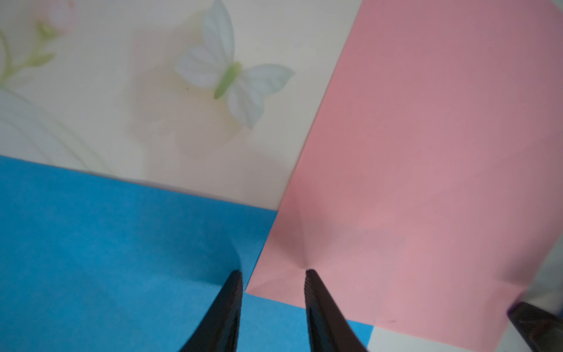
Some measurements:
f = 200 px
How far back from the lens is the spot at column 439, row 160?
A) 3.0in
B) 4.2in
B)
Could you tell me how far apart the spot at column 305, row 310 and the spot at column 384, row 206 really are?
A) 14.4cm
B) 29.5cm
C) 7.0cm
C)
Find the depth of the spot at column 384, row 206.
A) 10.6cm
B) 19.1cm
A)
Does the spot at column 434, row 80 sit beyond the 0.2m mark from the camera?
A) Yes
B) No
B)
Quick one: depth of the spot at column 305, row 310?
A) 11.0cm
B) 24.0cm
A)
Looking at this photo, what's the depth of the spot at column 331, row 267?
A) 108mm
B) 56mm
A)
